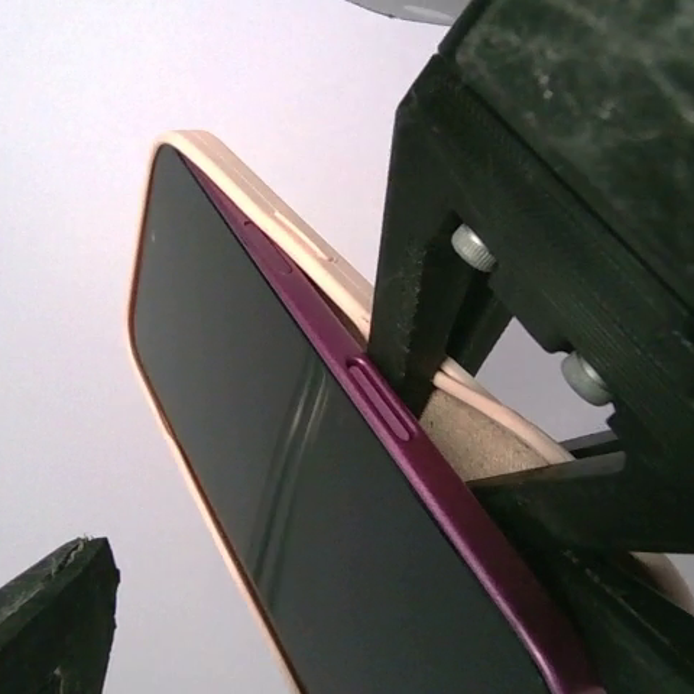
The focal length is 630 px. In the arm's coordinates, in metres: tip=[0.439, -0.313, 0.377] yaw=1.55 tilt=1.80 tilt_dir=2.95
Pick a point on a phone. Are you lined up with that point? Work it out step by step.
Phone: at (271, 477)
Going straight down, the gripper lands at: (390, 658)
Offset right in the picture ≈ -0.007 m
Offset up in the picture ≈ 0.034 m
Picture right, in the arm's axes = (cos(yaw), sin(yaw)) = (cos(1.55), sin(1.55)) = (0.021, 1.000)
Picture up, in the arm's axes = (-sin(yaw), cos(yaw)) = (-1.000, 0.021)
Move = offset right * picture right + offset up * picture up = -0.007 * (0.021, 1.000) + 0.034 * (-1.000, 0.021) = (-0.034, -0.006) m
Target = tip + move = (0.439, -0.313) + (-0.034, -0.006) = (0.405, -0.319) m
Distance to move = sqrt((-0.034)^2 + (-0.006)^2) = 0.035 m
Lined up (within 0.02 m)? 0.035 >= 0.02, so no
